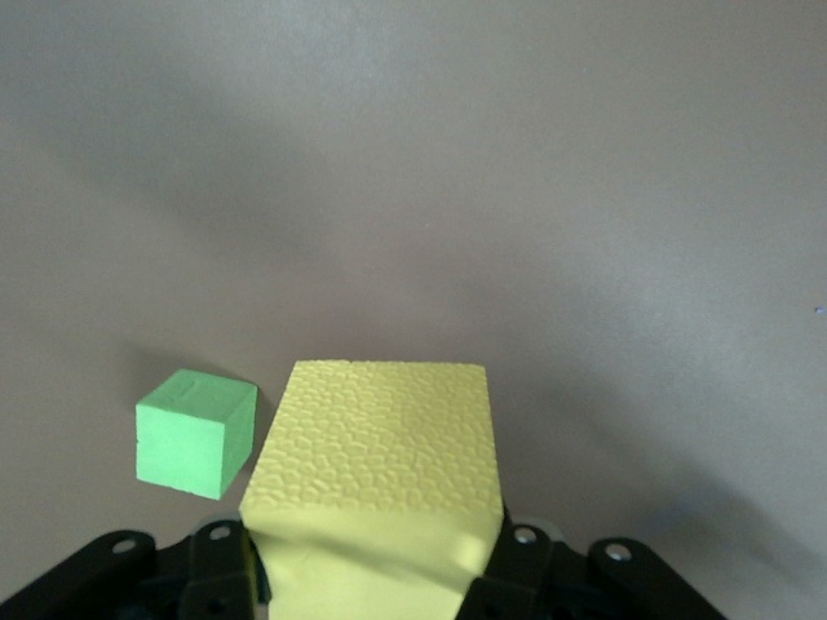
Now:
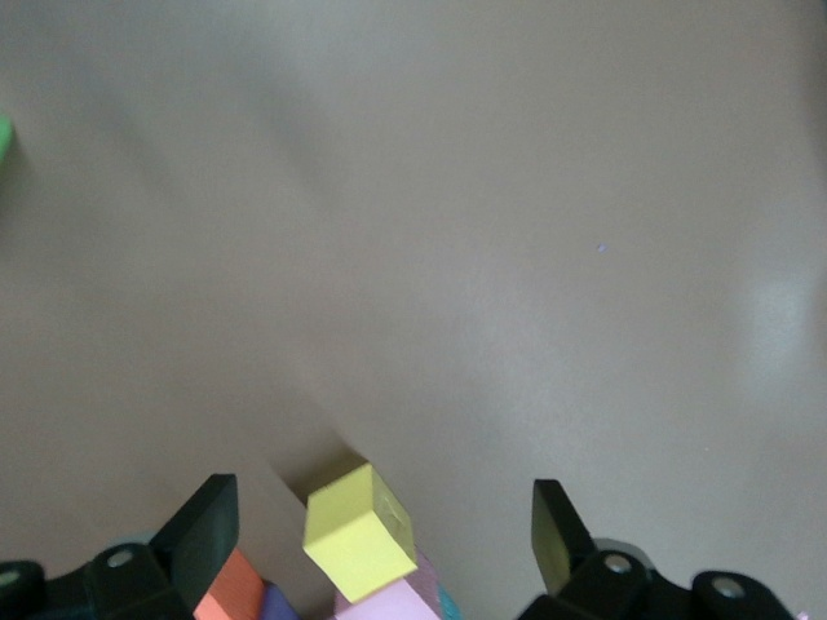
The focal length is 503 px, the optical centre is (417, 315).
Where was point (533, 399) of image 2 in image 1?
[777, 471]
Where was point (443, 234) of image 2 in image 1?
[640, 353]
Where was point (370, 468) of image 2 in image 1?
hidden
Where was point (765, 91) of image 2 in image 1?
out of view
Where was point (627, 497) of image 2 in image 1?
out of view
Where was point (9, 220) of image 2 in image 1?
hidden
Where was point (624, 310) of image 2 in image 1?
out of view
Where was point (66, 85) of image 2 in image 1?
[287, 346]
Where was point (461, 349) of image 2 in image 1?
[687, 446]
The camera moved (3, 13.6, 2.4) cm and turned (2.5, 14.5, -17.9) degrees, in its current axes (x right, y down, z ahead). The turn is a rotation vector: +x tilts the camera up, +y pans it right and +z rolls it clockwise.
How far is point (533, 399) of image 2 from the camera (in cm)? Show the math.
Match in image 1: (777, 471)
Lens distortion: small
Without the rotation = (777, 471) rotated by (-2.5, -14.5, 17.9) degrees = (558, 550)
Parallax in y = 550 - 399 = 151 px
Pixels from centre = 550 - 315 = 235 px
Depth = (focal length * move down - pixels from centre * move ahead) / parallax = (503 * 13.6 - 235 * 2.4) / 151 = (6840.8 - 564) / 151 = 6276.8 / 151 = 41.6 cm
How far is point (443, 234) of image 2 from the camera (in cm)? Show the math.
Match in image 1: (640, 353)
Lens distortion: small
Without the rotation = (640, 353) rotated by (-2.5, -14.5, 17.9) degrees = (479, 415)
Parallax in y = 415 - 234 = 181 px
Pixels from centre = 415 - 315 = 100 px
Depth = (focal length * move down - pixels from centre * move ahead) / parallax = (503 * 13.6 - 100 * 2.4) / 181 = (6840.8 - 240) / 181 = 6600.8 / 181 = 36.5 cm
